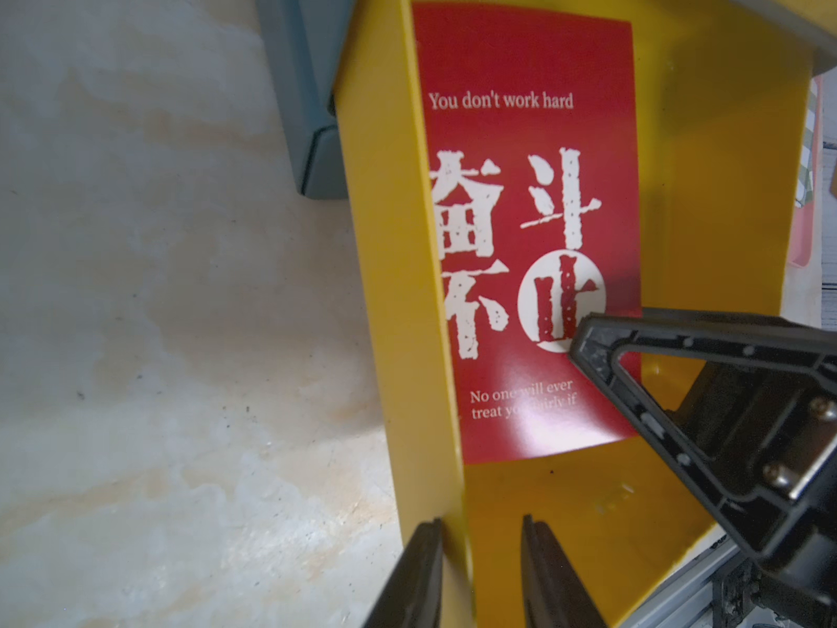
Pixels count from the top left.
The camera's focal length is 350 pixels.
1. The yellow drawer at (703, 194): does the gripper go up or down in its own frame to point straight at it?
Move the gripper up.
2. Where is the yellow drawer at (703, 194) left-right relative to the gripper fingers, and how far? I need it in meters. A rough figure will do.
Something like 0.12 meters to the right.
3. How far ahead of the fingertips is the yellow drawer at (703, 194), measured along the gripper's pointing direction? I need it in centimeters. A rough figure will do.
Looks like 13 centimeters.
